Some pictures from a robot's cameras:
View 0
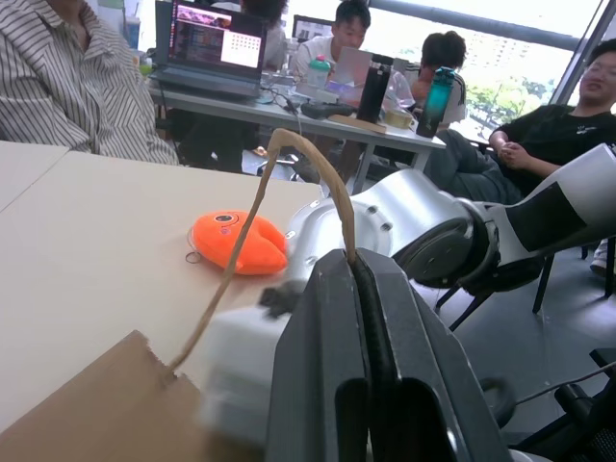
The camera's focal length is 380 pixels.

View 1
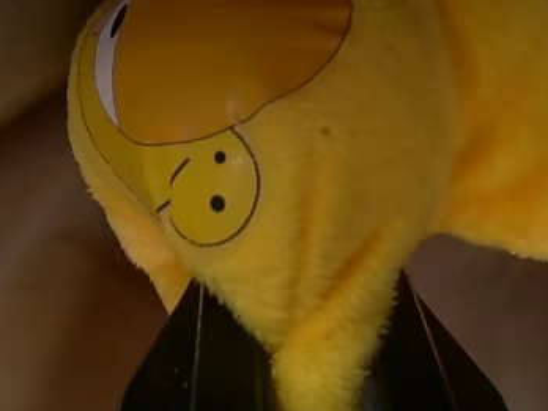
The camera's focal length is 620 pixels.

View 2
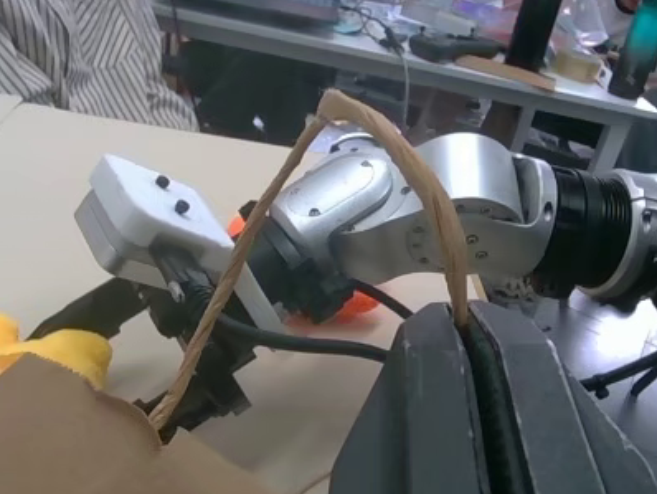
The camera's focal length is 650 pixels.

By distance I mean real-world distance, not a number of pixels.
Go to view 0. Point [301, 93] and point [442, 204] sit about 112 cm from each other.
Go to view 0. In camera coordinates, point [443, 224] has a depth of 23 cm.
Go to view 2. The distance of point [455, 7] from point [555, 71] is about 25 cm.
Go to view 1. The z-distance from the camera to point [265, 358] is 7 cm.
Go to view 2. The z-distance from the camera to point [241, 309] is 29 cm.
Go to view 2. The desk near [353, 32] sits 117 cm from the camera.
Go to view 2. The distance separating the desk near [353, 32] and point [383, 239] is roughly 93 cm.
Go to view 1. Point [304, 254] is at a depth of 7 cm.
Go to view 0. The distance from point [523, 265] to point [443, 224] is 11 cm.
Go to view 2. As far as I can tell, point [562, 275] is 33 cm from the camera.
